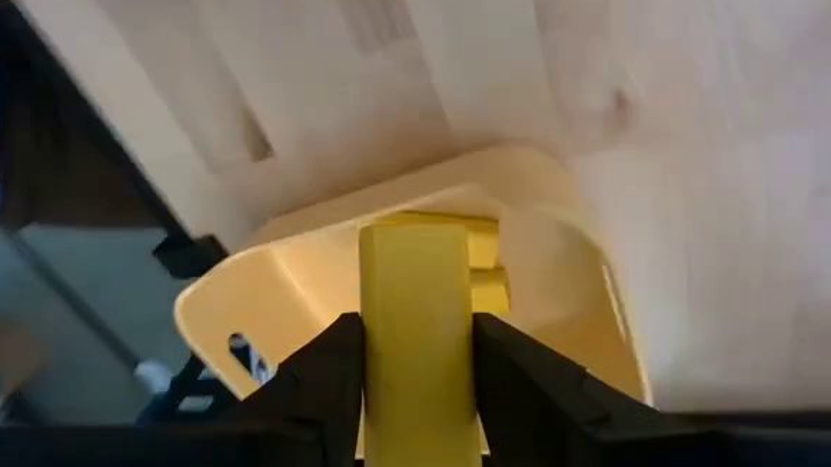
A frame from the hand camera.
how do i move the hand so it points straight at the yellow block at x=414, y=300, left/right and up/down
In m, please. Roughly is fine.
Answer: 0.00 m to the left, then 0.01 m up
